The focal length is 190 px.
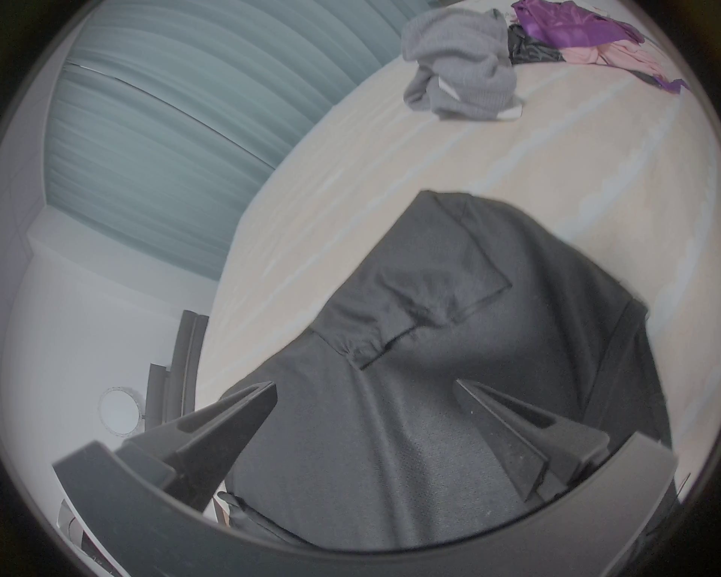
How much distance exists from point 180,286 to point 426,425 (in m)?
2.608

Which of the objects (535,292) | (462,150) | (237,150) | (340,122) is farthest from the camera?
(237,150)

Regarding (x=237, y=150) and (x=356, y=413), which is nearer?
(x=356, y=413)

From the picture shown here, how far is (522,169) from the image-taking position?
0.111 metres

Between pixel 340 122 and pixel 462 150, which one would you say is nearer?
pixel 462 150

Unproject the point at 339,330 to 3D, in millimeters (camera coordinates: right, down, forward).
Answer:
(-17, 34, 155)

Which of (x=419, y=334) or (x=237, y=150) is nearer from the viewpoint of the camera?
(x=419, y=334)

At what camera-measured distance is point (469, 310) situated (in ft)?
0.343

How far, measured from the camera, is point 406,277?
138 mm

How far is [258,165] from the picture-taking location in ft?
3.690

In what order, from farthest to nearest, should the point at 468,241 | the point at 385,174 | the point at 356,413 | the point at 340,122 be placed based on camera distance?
1. the point at 340,122
2. the point at 385,174
3. the point at 356,413
4. the point at 468,241

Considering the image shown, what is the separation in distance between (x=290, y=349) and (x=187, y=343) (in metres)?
2.207

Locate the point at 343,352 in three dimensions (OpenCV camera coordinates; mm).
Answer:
(-14, 51, 151)

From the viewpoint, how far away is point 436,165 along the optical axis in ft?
0.564

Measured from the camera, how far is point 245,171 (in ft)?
3.726

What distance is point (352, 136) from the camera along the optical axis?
0.357 meters

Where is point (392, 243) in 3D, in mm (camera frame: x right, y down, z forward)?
(27, -38, 160)

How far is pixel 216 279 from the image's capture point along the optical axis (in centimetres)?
202.0

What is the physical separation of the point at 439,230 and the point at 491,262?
0.144 feet

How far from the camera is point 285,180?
60.2 cm

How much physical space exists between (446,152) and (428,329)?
0.598 ft

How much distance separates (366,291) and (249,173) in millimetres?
1522

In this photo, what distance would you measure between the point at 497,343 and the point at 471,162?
0.159 m
